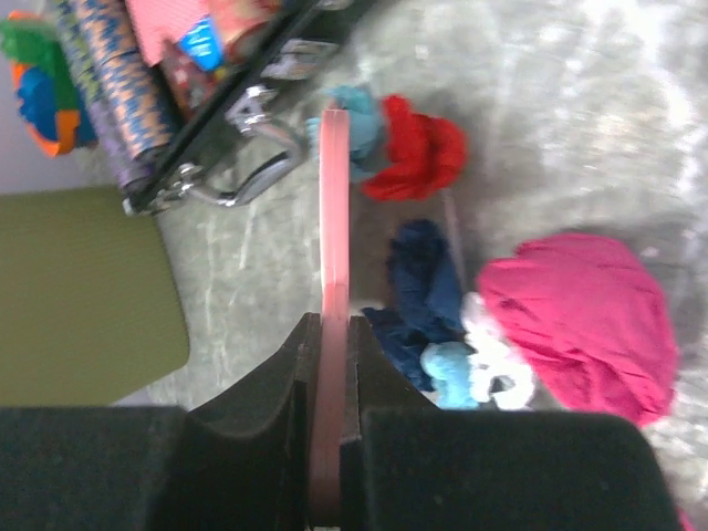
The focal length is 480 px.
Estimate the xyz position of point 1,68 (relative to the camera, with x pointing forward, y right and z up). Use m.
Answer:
(0.543, -0.403, 0.226)

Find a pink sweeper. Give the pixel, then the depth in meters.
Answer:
[334,221], 0.149 meters

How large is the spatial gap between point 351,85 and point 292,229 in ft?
0.333

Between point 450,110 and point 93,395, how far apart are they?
38.5 centimetres

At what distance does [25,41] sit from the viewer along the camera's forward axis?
0.423 meters

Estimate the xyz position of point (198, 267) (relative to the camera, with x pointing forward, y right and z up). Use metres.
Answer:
(0.413, -0.134, -0.001)

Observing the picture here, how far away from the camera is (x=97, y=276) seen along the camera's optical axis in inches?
16.01

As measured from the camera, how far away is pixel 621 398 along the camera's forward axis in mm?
154

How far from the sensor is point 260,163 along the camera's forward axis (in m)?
0.309

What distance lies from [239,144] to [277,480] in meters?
0.277

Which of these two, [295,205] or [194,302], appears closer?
[295,205]

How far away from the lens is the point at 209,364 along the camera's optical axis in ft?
1.490

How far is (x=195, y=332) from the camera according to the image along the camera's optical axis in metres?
0.457

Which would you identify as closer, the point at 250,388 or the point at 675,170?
the point at 250,388

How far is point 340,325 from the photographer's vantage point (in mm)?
125

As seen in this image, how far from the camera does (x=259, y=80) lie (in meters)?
0.232

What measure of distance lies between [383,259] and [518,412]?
0.727 ft

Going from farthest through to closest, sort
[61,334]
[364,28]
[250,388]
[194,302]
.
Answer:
[194,302] > [61,334] > [364,28] > [250,388]
